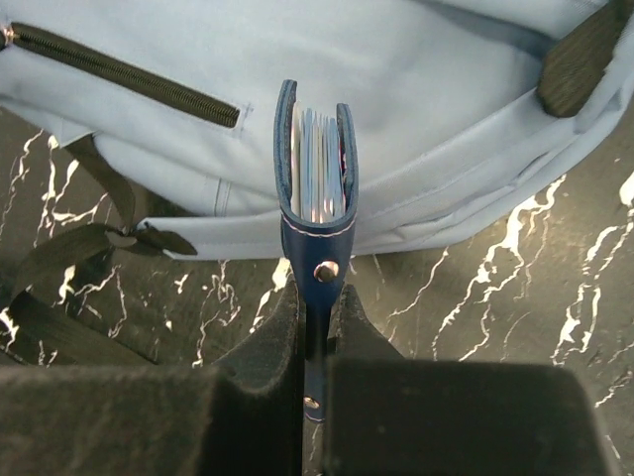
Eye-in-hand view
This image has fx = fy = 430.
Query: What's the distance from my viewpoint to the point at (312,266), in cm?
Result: 10.8 centimeters
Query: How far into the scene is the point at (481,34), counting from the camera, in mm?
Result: 231 millimeters
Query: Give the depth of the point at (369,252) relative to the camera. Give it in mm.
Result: 290 millimeters
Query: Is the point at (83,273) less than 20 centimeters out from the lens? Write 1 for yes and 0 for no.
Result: 0
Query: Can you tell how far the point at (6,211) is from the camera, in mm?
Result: 378 millimeters
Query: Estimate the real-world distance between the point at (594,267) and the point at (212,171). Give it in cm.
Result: 25.3 centimeters
